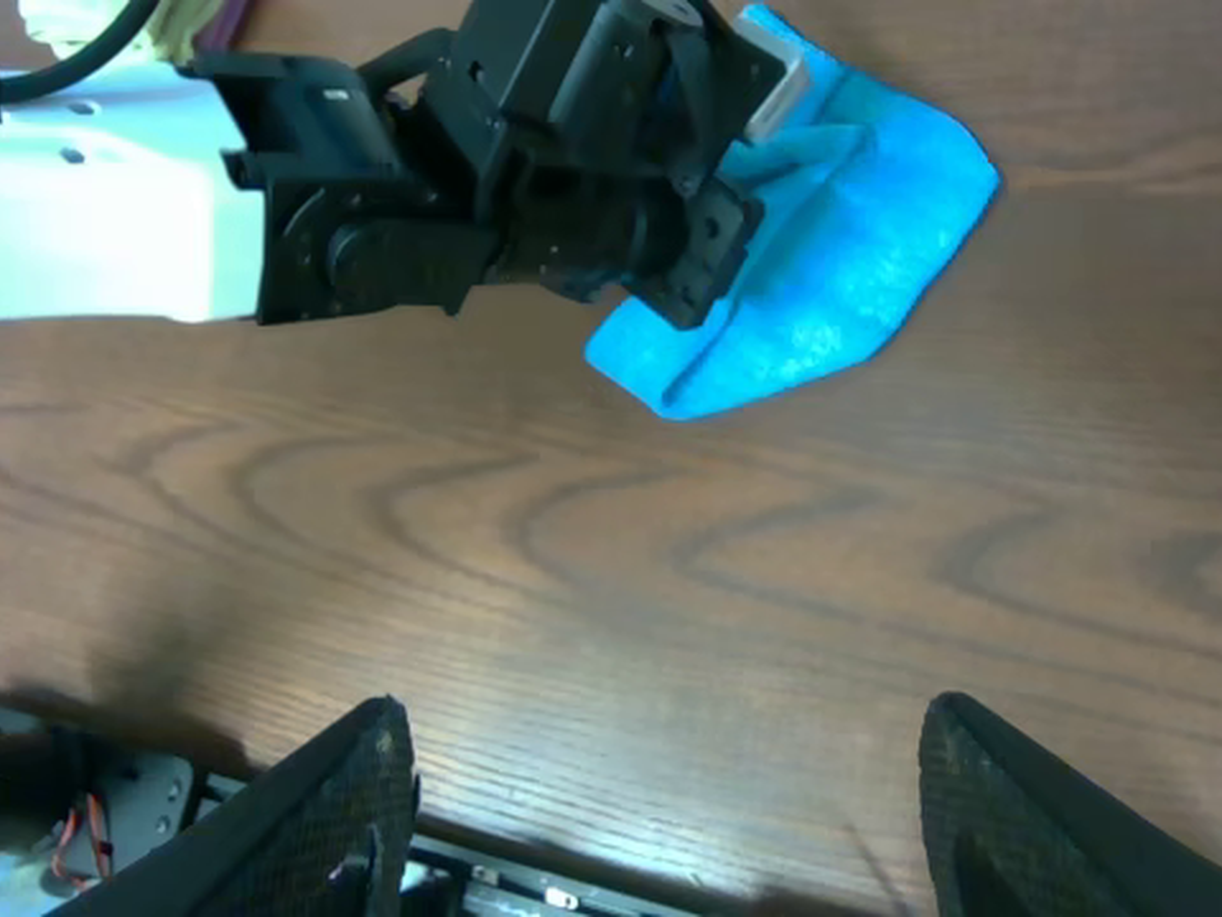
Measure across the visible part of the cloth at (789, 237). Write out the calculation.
True size ≈ 23.1 cm
Edges: (682, 419), (880, 84)
Size in pixels = √((880 − 682)² + (419 − 84)²) = 389 px
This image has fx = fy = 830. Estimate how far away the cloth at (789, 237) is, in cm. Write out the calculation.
Distance = focal length × true size / size in pixels = 830 × 23.1 / 389 = 49.3 cm
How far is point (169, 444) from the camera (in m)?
0.57
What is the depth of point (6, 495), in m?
0.60
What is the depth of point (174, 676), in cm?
51.2
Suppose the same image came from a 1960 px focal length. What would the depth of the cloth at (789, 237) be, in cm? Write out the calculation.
Distance = focal length × true size / size in pixels = 1960 × 23.1 / 389 = 116.4 cm
